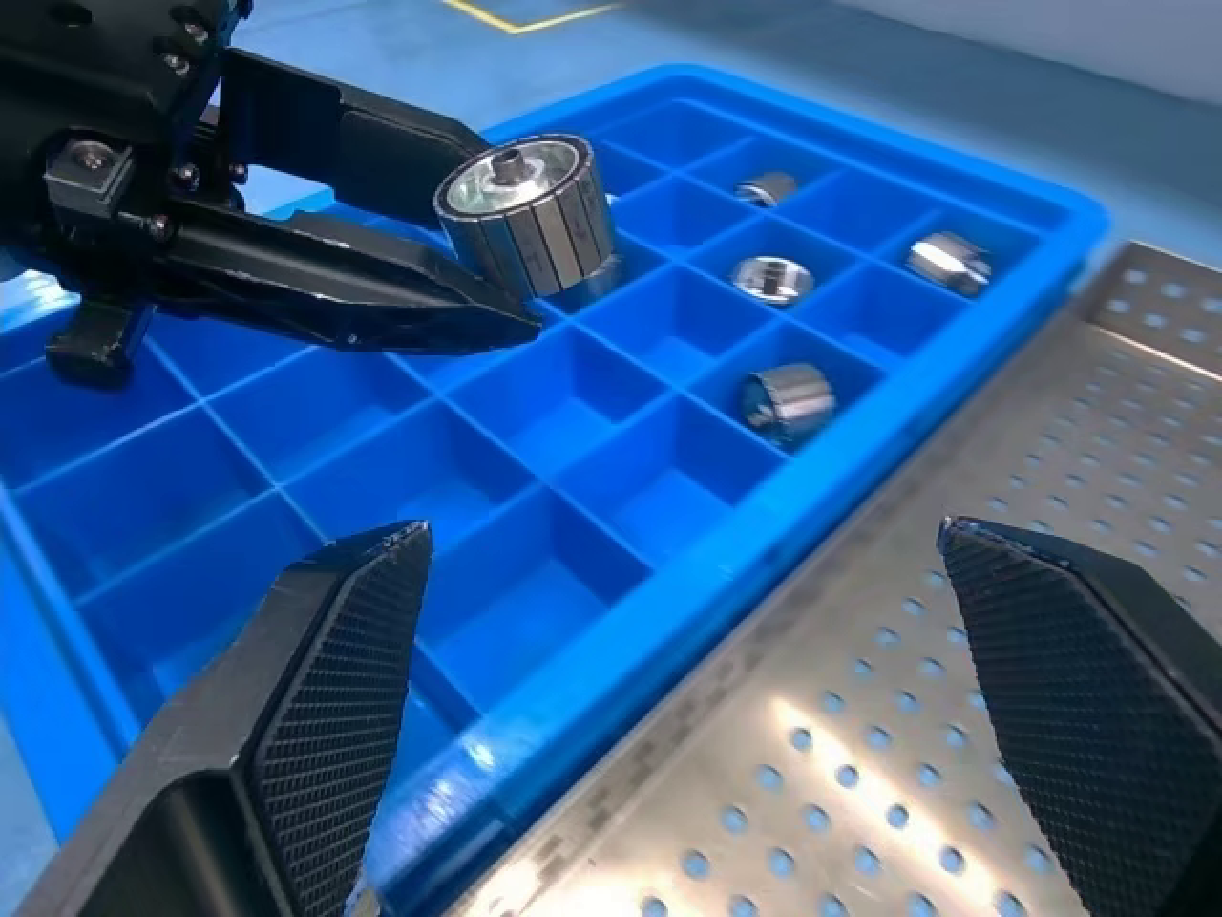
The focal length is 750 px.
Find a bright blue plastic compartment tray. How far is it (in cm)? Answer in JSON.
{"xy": [592, 482], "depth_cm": 24.1}
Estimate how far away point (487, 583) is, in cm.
22.7
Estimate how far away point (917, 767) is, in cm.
20.7
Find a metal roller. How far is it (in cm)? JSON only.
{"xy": [524, 211], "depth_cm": 15.8}
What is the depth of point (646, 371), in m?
0.259
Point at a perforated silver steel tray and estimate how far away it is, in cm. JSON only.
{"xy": [816, 774], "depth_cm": 20.5}
